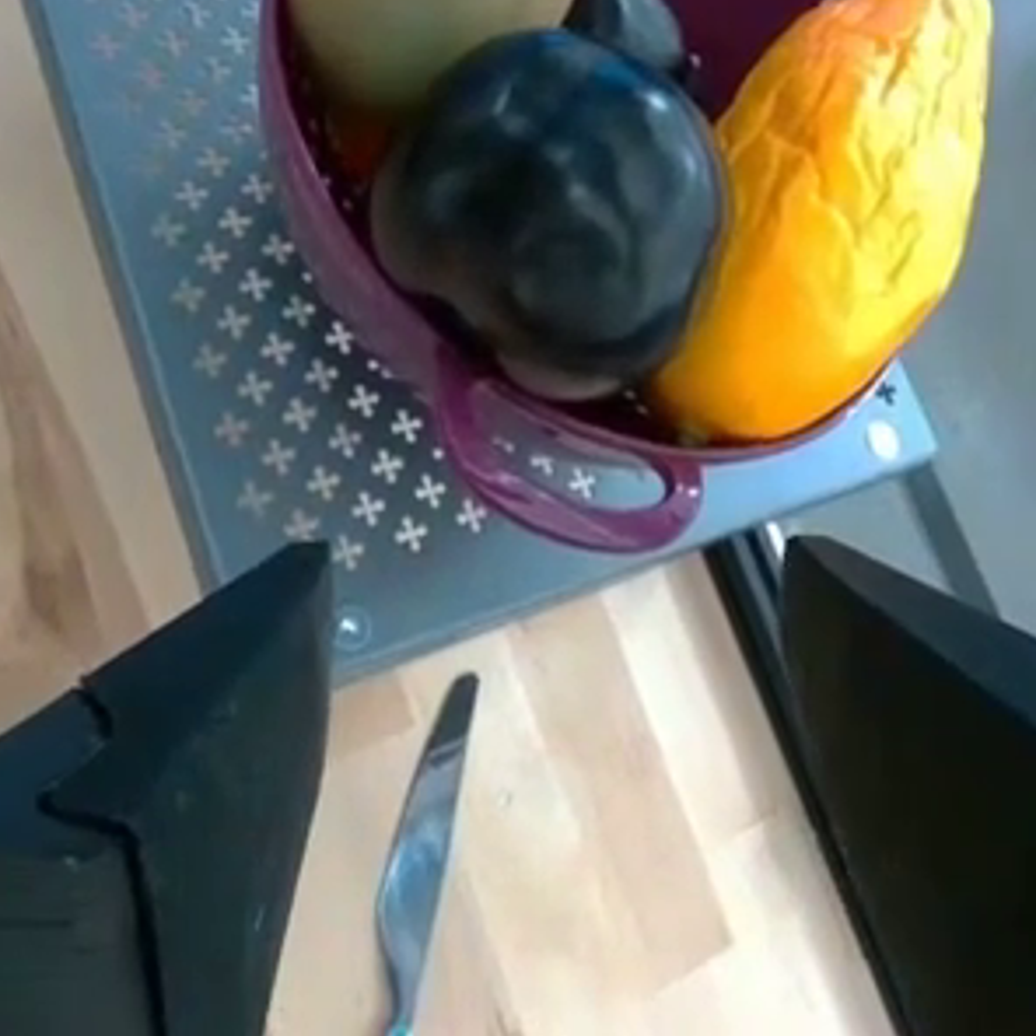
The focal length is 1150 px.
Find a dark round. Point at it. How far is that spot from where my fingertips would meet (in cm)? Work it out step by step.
Where the fingertips would meet: at (588, 599), depth ≈ 10.9 cm
Dark round: at (551, 201), depth ≈ 16.3 cm
Forward = object depth - fingertip depth = 16.3 - 10.9 = 5.4 cm
Right of the fingertips ≈ 0.0 cm
Down from the fingertips ≈ -4.7 cm
Straight-line distance = √(forward² + right² + down²) = √(5.4² + 0.0² + (-4.7)²) = 7.2 cm
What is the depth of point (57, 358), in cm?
37.0
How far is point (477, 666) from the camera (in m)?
0.40
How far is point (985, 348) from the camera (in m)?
1.91
